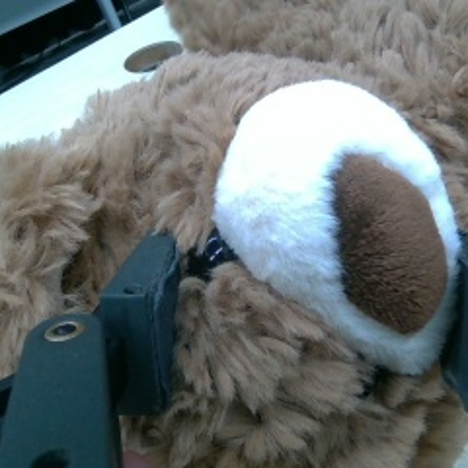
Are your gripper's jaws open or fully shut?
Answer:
Open, on either side of the toy's muzzle
What does the brown nose at column 389, row 242 measure across?
Answer:
The brown nose at column 389, row 242 is approximately 2 centimetres in width.
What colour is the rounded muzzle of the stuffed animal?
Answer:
White
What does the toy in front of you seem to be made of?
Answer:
Fluffy plush fabric
Estimate the physical length of the brown nose at column 389, row 242 from the picture.
Answer:
The actual length of the brown nose at column 389, row 242 is close to 4 centimetres.
